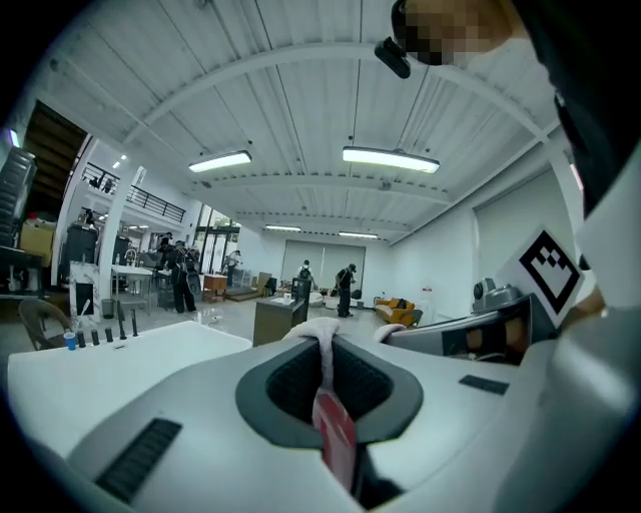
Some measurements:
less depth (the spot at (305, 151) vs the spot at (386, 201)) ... The spot at (305, 151).
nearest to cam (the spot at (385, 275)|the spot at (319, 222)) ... The spot at (319, 222).
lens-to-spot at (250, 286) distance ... 5.4 m.
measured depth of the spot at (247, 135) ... 1.7 m.
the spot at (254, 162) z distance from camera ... 2.2 m.
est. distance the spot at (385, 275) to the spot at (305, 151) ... 4.7 m.
